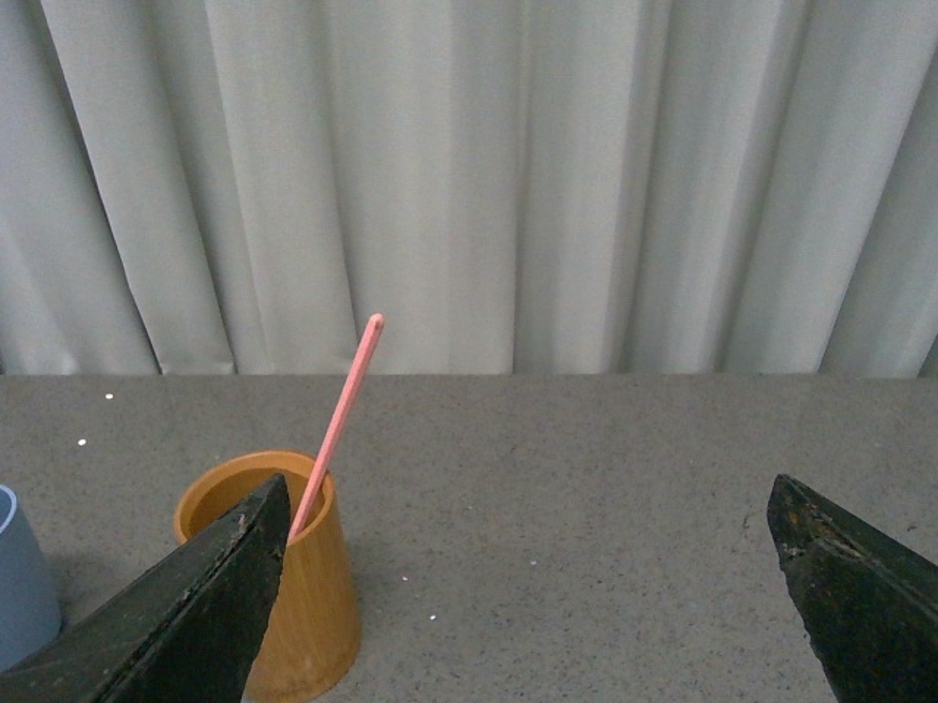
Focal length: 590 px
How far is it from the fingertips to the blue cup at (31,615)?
40.4 centimeters
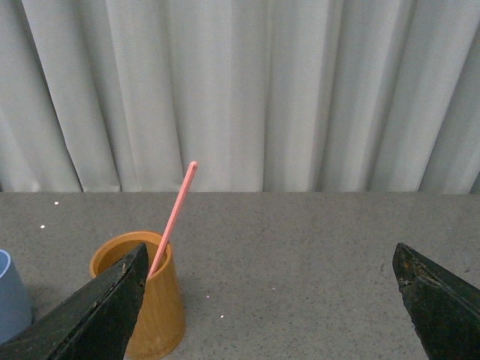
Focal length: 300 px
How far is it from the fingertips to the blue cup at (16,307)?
39.7 centimeters
